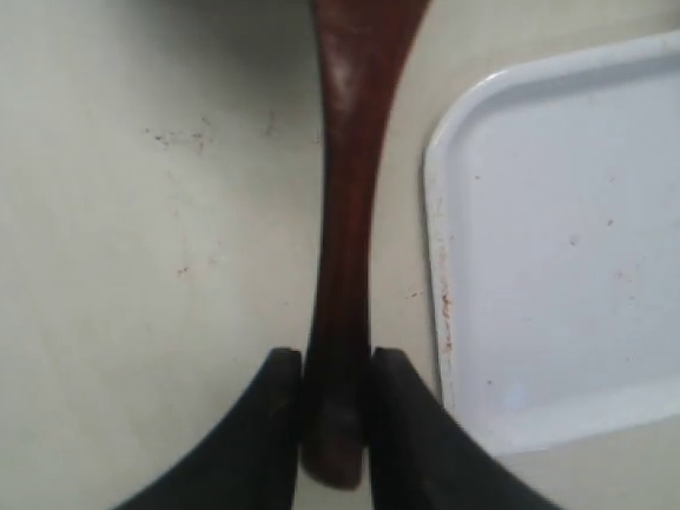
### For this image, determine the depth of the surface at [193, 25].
Looks like 0.164 m.

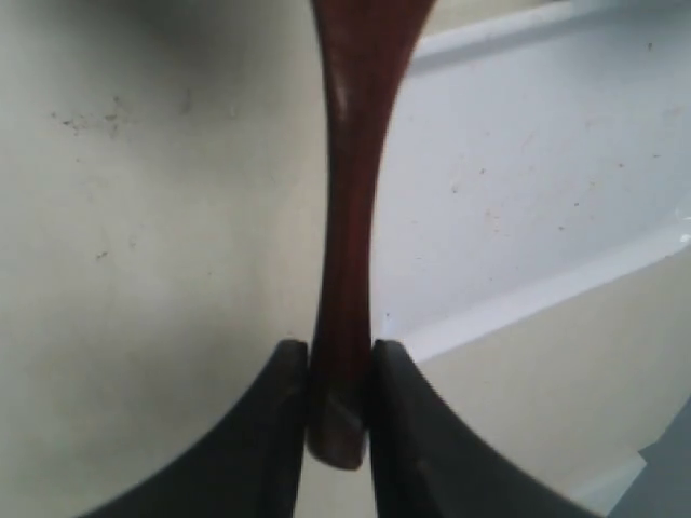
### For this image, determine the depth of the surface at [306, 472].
Looks like 0.360 m.

